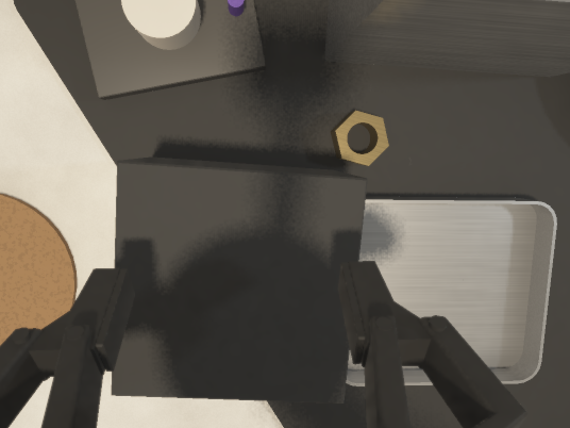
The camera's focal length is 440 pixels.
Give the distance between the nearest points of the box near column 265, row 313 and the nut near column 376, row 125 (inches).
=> approximately 0.3 inches
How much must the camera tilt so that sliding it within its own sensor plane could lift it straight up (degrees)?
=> approximately 80°
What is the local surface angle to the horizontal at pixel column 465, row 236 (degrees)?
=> approximately 0°
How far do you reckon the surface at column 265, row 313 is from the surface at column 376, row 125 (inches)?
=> approximately 4.5 inches
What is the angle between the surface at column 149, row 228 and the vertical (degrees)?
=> approximately 90°
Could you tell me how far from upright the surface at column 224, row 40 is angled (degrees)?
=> approximately 90°
